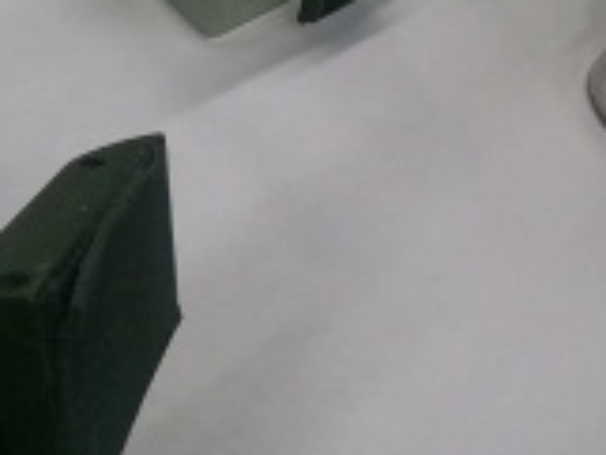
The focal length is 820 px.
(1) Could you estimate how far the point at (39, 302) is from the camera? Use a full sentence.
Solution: From the lens, the point at (39, 302) is about 68 mm away.
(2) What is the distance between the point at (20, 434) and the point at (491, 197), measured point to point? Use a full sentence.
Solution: The distance separating the point at (20, 434) and the point at (491, 197) is roughly 145 mm.
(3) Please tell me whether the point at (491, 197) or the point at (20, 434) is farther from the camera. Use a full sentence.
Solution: Measured from the camera, the farther of the point at (491, 197) and the point at (20, 434) is the point at (491, 197).
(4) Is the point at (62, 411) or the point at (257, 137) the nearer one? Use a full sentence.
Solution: Between the point at (257, 137) and the point at (62, 411), the nearer to the camera turns out to be the point at (62, 411).
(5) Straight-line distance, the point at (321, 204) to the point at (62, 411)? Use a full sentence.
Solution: The Euclidean distance from the point at (321, 204) to the point at (62, 411) measures 115 mm.
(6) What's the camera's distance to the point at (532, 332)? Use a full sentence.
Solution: The scene depth at the point at (532, 332) is 181 mm.
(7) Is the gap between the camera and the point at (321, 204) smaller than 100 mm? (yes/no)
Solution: no
